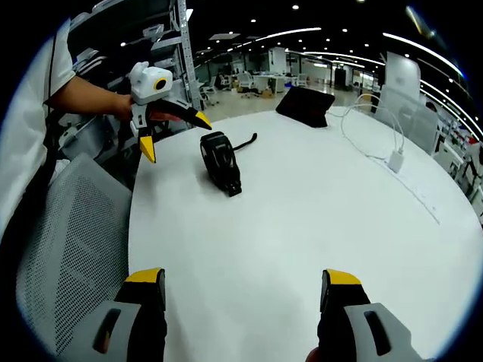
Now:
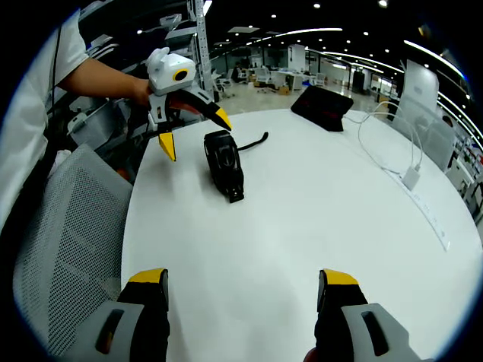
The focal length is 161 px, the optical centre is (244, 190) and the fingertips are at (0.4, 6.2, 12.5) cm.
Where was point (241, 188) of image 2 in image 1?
[238, 182]
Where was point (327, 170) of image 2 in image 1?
[315, 162]
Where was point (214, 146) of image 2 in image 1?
[211, 145]
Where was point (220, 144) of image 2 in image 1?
[217, 143]
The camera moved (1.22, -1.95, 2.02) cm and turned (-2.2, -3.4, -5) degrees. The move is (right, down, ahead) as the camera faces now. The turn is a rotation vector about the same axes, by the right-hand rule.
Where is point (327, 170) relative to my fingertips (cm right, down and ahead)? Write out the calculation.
Same point in image 1: (315, 162)
Lens distortion: small
Corrected for the turn = (315, 162) rotated by (2.2, 3.4, 5) degrees = (330, 162)
Shift in y = 162 − 170 = -8 px, too small to triangulate
Depth by eye ≈ 28.5 cm
Right of the camera ≈ 16.2 cm
Down from the camera ≈ -3.9 cm
From the fingertips = (right, down, depth) − fingertips = (16.2, -3.9, 28.5) − (0.4, 6.2, 12.5) = (15.8, -10.1, 16.0) cm
Between the fingers? no
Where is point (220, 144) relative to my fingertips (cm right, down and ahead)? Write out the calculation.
Same point in image 1: (217, 143)
Lens distortion: too large to triangulate
Depth by eye ≈ 22.9 cm
Right of the camera ≈ -3.5 cm
Down from the camera ≈ -6.7 cm
From the fingertips = (right, down, depth) − fingertips = (-3.5, -6.7, 22.9) − (0.4, 6.2, 12.5) = (-3.9, -12.9, 10.4) cm
Between the fingers? no
